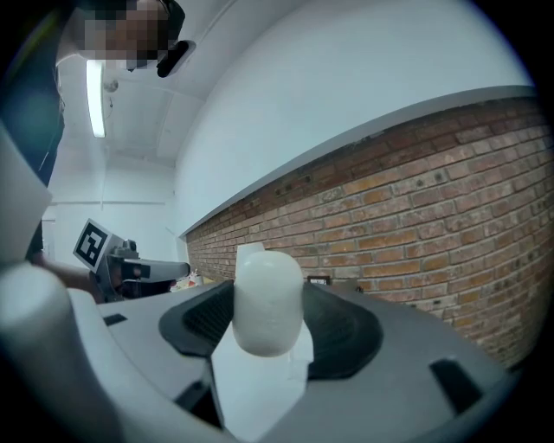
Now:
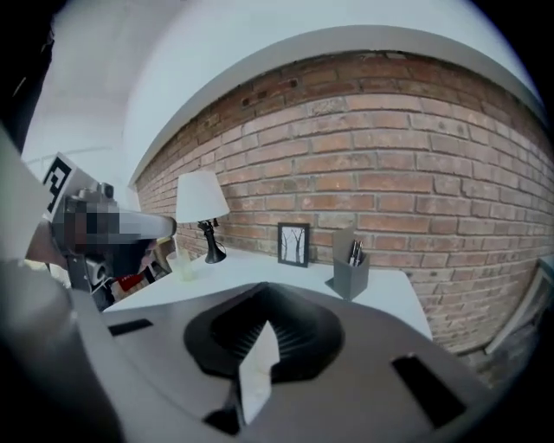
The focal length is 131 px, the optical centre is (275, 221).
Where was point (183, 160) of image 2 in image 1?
[233, 227]
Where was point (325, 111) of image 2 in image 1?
[330, 198]
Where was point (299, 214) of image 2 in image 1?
[321, 269]
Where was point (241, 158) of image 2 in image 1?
[278, 231]
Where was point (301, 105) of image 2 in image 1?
[315, 195]
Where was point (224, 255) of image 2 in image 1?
hidden
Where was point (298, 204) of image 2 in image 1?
[320, 263]
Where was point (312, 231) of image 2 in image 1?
[332, 281]
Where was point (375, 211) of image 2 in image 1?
[374, 263]
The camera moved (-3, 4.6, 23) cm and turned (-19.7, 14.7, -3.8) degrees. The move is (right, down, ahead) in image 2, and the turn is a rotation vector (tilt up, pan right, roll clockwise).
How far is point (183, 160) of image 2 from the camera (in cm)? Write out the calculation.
In image 1: (233, 227)
Lens distortion: too large to triangulate
Estimated depth ≈ 64.4 cm
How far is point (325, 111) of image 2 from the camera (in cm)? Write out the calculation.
In image 1: (330, 198)
Lens distortion: too large to triangulate
Estimated depth ≈ 30.4 cm
